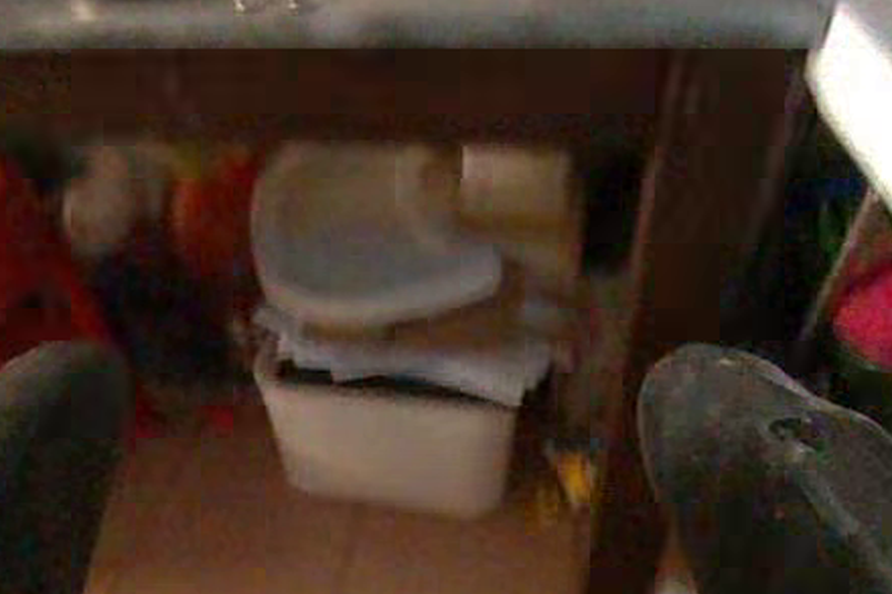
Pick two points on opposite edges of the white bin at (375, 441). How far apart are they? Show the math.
Real size ≈ 28.3 cm
Edges: (270, 415), (506, 475)
Size in the image = sqrt((506 - 270)^2 + (475 - 415)^2) = 244 px
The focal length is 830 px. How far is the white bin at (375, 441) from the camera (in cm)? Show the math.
Distance from the camera = focal length * real size / size in the image = 830 * 28.3 / 244 = 96.3 cm
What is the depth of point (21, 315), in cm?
102.3
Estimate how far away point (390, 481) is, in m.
0.992
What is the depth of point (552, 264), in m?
0.954
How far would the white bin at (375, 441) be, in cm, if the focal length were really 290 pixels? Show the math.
Distance from the camera = focal length * real size / size in the image = 290 * 28.3 / 244 = 33.6 cm
